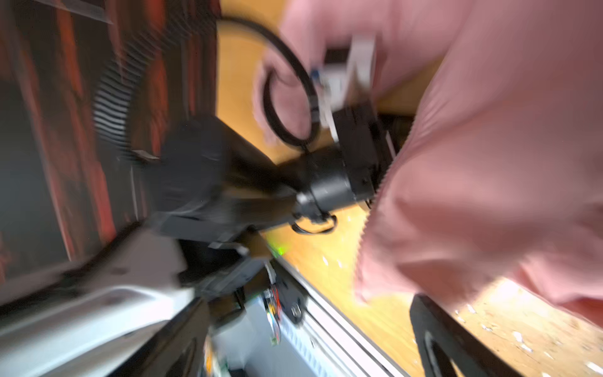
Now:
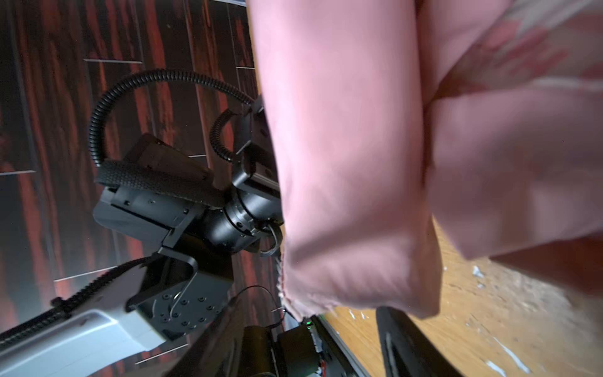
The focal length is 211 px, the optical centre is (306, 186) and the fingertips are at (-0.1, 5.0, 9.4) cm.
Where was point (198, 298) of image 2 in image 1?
[243, 274]
